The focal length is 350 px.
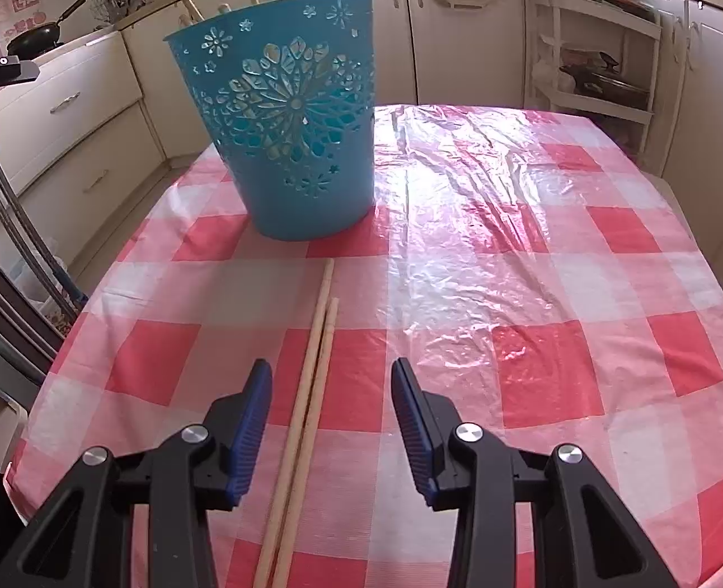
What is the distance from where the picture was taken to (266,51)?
130 mm

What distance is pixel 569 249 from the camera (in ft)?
0.662

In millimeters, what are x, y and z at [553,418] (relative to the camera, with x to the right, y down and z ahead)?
(89, 57, 133)

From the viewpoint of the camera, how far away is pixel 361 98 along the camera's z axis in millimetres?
178

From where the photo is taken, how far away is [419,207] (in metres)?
0.246

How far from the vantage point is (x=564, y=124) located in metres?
0.335

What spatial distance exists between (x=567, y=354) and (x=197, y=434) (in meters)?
0.167

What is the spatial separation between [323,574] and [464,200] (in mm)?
248

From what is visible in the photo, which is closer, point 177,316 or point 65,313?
point 177,316

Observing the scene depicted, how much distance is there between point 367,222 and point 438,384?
5.14 inches

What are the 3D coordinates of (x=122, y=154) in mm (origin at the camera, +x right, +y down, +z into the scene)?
(-933, -548, 1034)

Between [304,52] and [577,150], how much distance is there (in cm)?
30.3

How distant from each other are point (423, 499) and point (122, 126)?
4.893 ft

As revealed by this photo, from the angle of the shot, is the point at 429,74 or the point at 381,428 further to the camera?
the point at 429,74

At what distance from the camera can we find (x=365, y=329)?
0.589ft

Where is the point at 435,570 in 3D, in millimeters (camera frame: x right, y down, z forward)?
(31, 104, 97)

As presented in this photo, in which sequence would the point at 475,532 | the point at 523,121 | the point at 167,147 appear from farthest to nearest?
the point at 167,147 > the point at 523,121 > the point at 475,532

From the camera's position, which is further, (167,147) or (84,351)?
(167,147)

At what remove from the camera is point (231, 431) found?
0.258 feet

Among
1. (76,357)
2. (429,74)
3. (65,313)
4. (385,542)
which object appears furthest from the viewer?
(429,74)

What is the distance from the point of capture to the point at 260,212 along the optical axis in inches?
8.78

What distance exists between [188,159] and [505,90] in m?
1.307

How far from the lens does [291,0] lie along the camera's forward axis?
0.112 m
